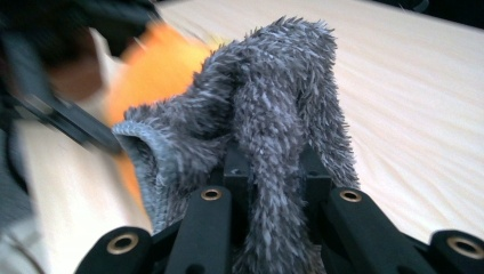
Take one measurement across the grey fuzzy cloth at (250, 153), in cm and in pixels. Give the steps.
Real span ≈ 8.3 cm
Endpoints: (136, 172), (347, 138)
Span in the image = √((347 - 136)² + (172 - 138)²) = 214 px
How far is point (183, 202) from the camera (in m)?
0.09
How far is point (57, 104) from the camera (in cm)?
12.8
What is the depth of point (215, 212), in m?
0.06
